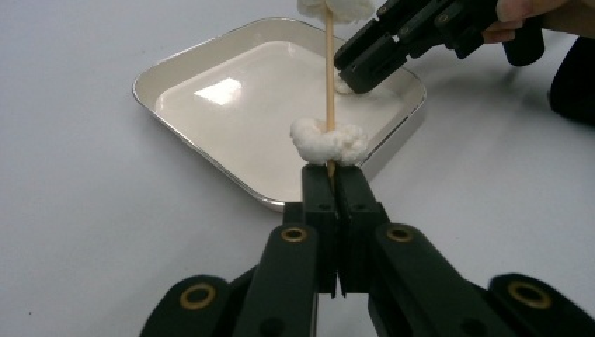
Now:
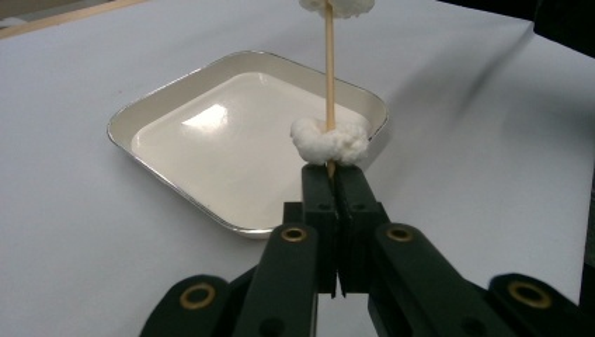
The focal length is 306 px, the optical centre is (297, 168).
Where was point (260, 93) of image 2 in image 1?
[288, 63]
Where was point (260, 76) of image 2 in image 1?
[288, 46]
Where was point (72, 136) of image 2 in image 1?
[95, 94]
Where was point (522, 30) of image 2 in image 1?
hidden
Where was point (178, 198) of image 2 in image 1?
[203, 164]
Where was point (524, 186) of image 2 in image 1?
[564, 179]
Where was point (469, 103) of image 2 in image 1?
[508, 89]
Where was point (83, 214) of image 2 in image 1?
[106, 172]
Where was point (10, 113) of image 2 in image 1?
[33, 66]
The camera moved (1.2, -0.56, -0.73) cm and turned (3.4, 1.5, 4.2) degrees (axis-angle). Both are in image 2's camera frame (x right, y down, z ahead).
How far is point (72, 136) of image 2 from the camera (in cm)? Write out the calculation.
Same point in image 1: (95, 94)
Lens distortion: small
With the camera's turn undone = (95, 94) rotated by (-3.4, -1.5, -4.2) degrees = (81, 127)
Parallax in x = 81 - 72 = 9 px, too small to triangulate
Depth ~ 21.4 cm
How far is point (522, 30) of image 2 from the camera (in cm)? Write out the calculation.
Same point in image 1: hidden, so can't triangulate
Depth ~ 37.1 cm
